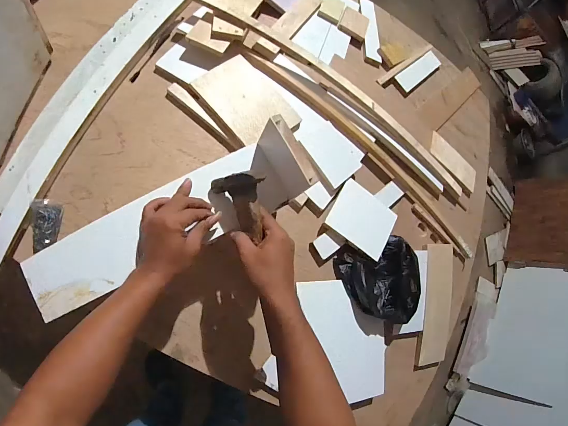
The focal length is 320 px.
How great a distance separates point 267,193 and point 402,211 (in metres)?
0.380

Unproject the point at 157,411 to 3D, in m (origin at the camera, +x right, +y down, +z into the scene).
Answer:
(-0.420, 0.728, 0.938)

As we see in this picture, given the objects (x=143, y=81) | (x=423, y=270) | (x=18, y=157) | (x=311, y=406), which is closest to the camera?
(x=311, y=406)

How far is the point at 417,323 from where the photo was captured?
701 mm

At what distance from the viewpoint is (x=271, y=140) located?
0.511 metres

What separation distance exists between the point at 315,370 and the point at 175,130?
1.706 feet

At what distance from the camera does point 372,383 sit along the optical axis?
60.4 cm

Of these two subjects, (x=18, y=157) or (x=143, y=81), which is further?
(x=143, y=81)

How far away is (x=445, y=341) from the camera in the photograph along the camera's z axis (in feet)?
2.347

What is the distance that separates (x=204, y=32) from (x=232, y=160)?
0.345 meters

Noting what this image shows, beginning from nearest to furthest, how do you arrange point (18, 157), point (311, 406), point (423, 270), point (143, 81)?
point (311, 406) < point (18, 157) < point (143, 81) < point (423, 270)

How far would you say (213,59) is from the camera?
65.4 cm

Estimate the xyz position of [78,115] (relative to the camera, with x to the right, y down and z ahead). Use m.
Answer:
(-0.403, -0.211, 0.532)

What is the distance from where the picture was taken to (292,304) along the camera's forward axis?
42.0 cm

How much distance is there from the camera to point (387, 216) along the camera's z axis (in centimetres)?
69.7

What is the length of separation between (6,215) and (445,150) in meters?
1.085

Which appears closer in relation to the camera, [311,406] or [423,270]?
[311,406]

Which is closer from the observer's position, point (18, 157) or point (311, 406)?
point (311, 406)

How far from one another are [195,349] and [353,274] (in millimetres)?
353

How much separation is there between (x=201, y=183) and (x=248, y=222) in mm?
104

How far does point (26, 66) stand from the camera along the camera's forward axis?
18.38 inches

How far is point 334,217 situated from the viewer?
26.31 inches

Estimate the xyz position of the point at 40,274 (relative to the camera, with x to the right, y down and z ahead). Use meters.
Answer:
(-0.384, 0.097, 0.395)
